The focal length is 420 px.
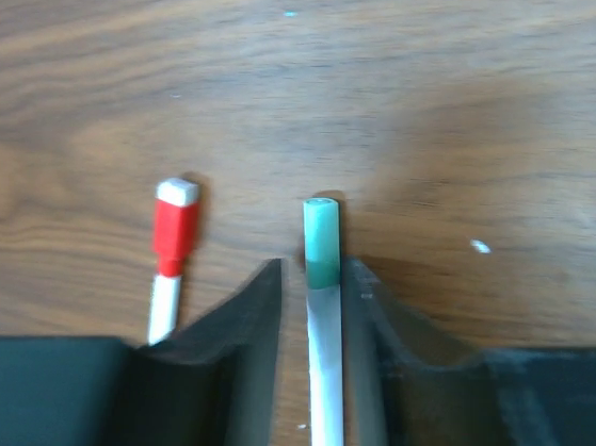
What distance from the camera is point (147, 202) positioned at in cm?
18.0

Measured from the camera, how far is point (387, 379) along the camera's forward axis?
0.057m

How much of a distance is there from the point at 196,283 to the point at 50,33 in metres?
0.121

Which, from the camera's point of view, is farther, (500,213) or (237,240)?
(237,240)

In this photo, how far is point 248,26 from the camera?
0.142 meters

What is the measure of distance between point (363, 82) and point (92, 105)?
11.6 cm

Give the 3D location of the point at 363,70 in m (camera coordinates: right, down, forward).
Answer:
(0.021, -0.048, 0.131)

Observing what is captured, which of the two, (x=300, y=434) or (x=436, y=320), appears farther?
(x=300, y=434)

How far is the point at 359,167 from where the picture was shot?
140 mm

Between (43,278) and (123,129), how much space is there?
0.102m

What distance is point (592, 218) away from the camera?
11.7cm

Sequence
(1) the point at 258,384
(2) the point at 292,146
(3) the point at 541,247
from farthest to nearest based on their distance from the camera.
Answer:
(2) the point at 292,146, (3) the point at 541,247, (1) the point at 258,384

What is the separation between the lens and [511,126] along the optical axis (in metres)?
0.119

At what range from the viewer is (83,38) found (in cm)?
17.0

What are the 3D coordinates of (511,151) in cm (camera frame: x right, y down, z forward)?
(6.3, -2.1, 12.1)

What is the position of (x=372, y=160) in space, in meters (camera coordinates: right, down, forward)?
(0.025, -0.021, 0.138)

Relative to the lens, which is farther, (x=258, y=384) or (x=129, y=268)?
(x=129, y=268)

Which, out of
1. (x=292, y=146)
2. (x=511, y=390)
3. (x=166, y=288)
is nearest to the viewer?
(x=511, y=390)

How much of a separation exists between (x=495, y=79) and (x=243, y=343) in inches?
3.96

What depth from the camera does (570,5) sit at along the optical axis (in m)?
0.106

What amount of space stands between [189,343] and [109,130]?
0.131m

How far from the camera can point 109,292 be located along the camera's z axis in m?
0.205

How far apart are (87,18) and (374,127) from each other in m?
0.123
